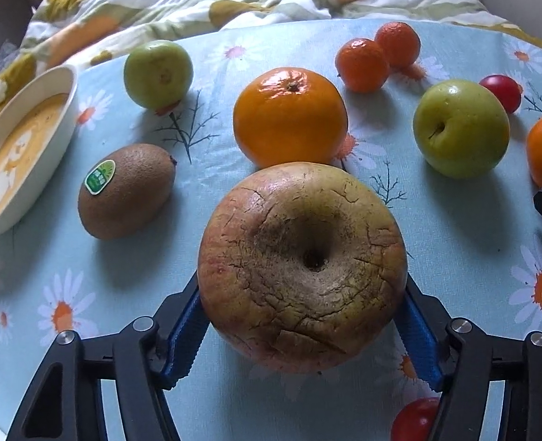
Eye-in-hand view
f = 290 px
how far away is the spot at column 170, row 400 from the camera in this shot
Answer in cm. Roughly 12 cm from the viewpoint.
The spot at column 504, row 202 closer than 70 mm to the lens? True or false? false
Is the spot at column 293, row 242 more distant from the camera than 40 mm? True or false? true
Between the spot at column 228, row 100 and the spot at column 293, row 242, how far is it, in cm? 15 cm or so.
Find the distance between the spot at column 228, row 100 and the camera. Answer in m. I'd say 0.19 m.
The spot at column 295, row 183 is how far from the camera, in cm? Roughly 8 cm from the viewpoint.
